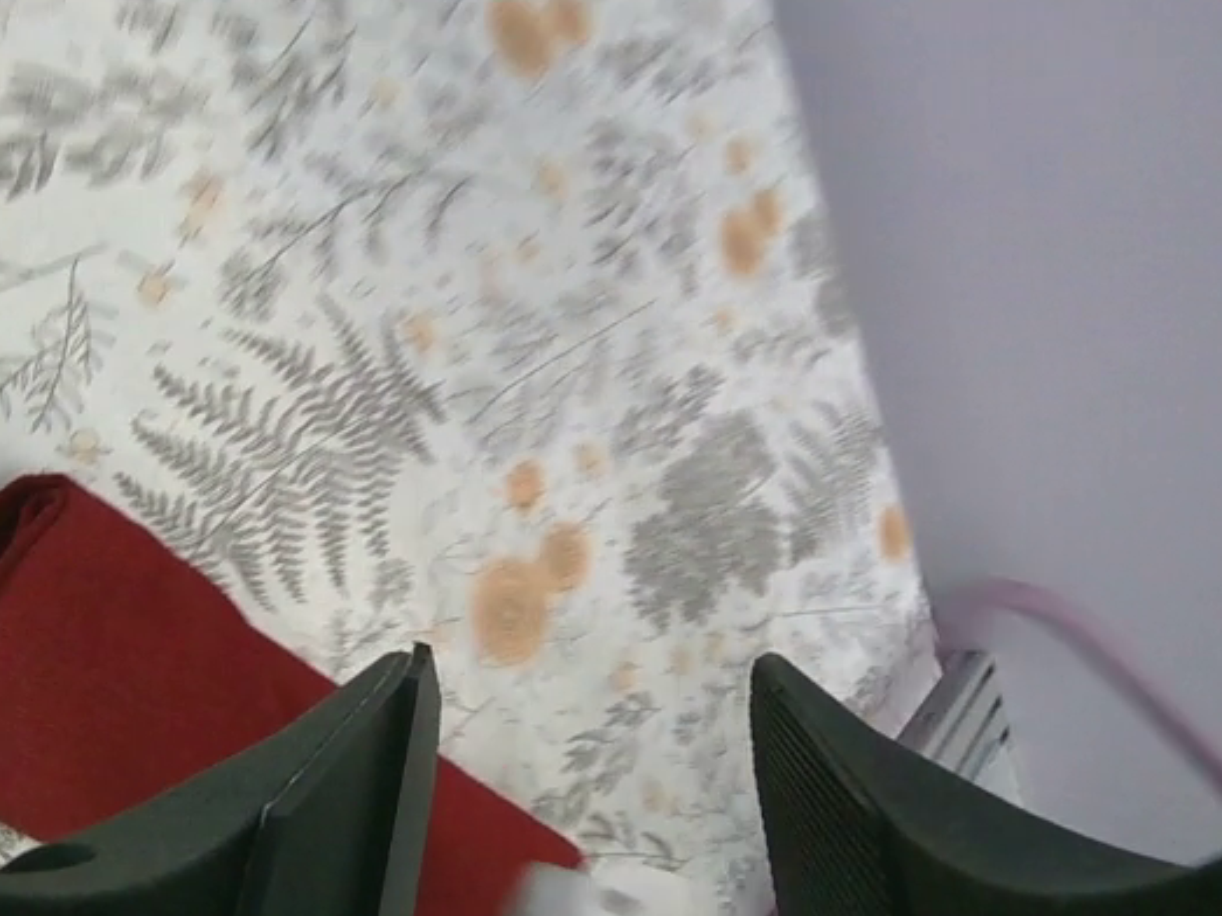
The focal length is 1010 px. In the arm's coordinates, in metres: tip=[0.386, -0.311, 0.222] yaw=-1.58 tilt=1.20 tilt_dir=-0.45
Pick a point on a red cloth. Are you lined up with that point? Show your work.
Red cloth: at (96, 678)
Going straight down, the gripper lands at: (89, 662)
Offset right in the picture: about 0.002 m
Offset up in the picture: about -0.004 m
Picture right, in the arm's axes = (cos(yaw), sin(yaw)) = (cos(-1.58), sin(-1.58)) = (-0.009, -1.000)
Picture up, in the arm's axes = (-sin(yaw), cos(yaw)) = (1.000, -0.009)
Move = offset right * picture right + offset up * picture up = 0.002 * (-0.009, -1.000) + (-0.004) * (1.000, -0.009) = (-0.004, -0.002) m
New position = tip + move = (0.386, -0.311) + (-0.004, -0.002) = (0.382, -0.313) m
Distance to move = sqrt((-0.004)^2 + (-0.002)^2) = 0.004 m
Lined up (within 0.02 m)? 0.004 < 0.02, so yes
